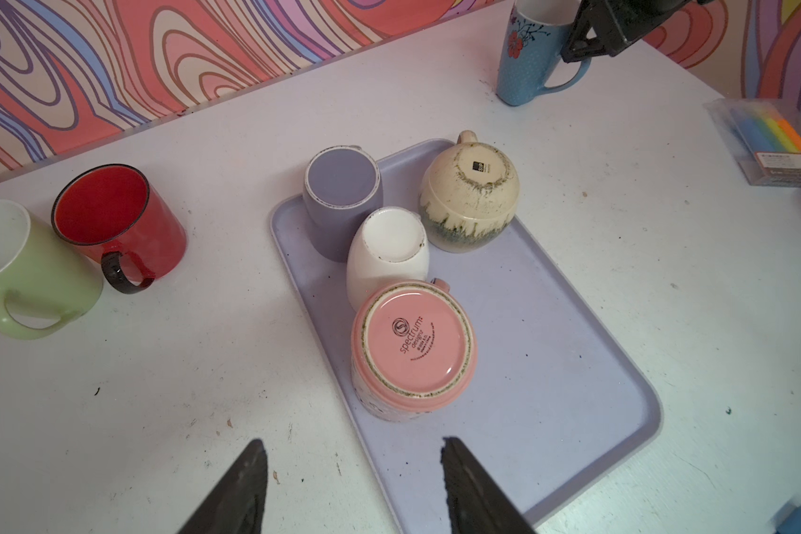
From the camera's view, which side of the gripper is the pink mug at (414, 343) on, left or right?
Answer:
Right
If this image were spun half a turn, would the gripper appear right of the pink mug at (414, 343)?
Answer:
Yes
